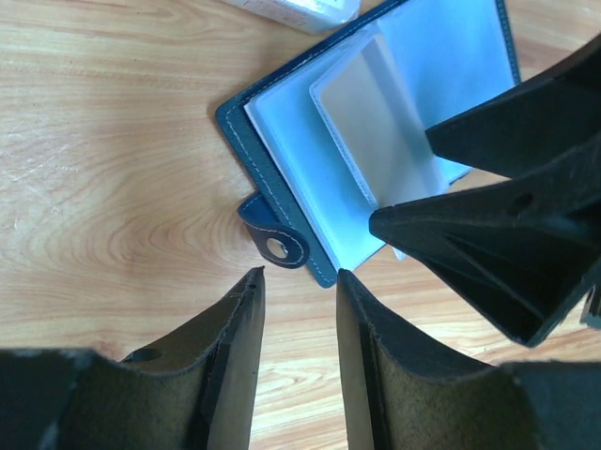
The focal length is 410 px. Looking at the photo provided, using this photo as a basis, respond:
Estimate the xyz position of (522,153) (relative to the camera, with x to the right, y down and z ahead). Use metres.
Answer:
(0.100, -0.032, 0.180)

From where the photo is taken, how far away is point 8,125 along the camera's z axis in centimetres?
14.2

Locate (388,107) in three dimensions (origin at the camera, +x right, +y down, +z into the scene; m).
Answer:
(0.040, -0.053, 0.184)

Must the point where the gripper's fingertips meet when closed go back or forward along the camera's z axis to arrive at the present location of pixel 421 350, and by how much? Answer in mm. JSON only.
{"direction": "back", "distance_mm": 73}

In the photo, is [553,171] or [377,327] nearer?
[377,327]

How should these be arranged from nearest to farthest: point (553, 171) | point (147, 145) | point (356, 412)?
point (356, 412) < point (553, 171) < point (147, 145)

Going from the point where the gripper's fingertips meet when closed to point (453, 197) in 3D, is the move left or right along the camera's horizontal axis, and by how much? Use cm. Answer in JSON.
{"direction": "right", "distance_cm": 5.5}

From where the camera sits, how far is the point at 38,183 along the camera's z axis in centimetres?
15.0

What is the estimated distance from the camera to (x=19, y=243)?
15.2 cm

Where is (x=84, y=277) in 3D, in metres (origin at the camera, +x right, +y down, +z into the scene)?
(-0.087, 0.022, 0.164)

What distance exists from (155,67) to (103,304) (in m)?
0.10

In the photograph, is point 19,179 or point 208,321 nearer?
point 208,321

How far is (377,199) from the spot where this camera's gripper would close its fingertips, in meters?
0.06

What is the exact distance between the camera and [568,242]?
0.12 m

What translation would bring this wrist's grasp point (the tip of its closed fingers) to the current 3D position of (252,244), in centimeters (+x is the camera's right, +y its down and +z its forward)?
(-2.2, -1.0, 4.2)

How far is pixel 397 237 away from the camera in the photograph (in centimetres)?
17.3

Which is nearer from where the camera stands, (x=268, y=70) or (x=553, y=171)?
(x=553, y=171)

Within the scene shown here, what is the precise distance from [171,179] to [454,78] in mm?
146

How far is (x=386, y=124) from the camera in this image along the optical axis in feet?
0.60

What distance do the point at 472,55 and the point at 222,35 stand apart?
12.7 centimetres

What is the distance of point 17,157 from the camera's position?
14.5 cm

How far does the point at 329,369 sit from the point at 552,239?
14.5cm

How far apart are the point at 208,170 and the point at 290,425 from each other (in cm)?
15.1

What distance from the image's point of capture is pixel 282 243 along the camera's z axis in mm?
174

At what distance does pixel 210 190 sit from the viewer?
6.95 inches

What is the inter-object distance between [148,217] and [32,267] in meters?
0.05

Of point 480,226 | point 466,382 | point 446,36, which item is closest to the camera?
point 466,382
